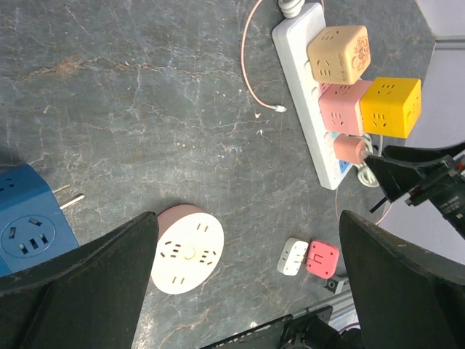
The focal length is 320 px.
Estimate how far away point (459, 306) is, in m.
0.063
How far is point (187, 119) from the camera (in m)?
0.345
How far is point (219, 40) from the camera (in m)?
0.346
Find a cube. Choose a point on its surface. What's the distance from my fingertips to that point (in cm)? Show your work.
Where the fingertips would meet: at (247, 215), depth ≈ 14.9 cm
Cube: at (339, 49), depth ≈ 37.6 cm
Forward = object depth − fingertip depth = 37.6 − 14.9 = 22.7 cm
Right of the fingertips ≈ 10.8 cm
Down from the fingertips ≈ -17.0 cm
Total distance = √(forward² + right² + down²) = √(22.7² + 10.8² + (-17.0)²) = 30.3 cm
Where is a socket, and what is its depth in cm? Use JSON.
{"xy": [294, 33], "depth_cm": 38.6}
